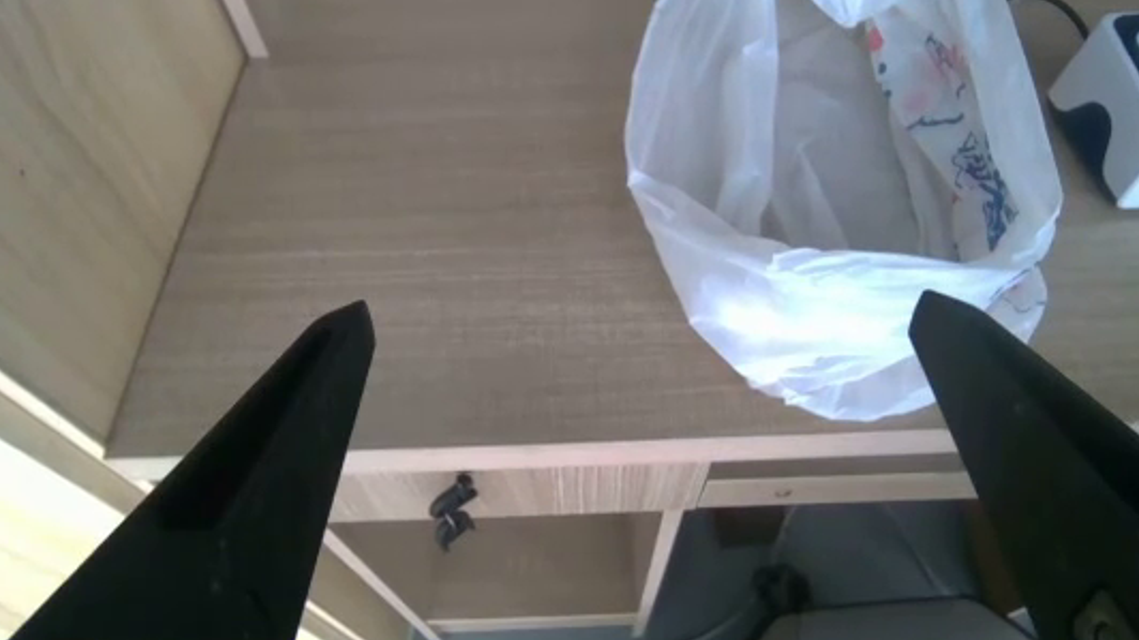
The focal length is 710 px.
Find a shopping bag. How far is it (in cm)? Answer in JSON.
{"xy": [829, 189], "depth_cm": 42.9}
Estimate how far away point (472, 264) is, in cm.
41.1
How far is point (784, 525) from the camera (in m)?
1.029
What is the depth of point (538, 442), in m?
0.349
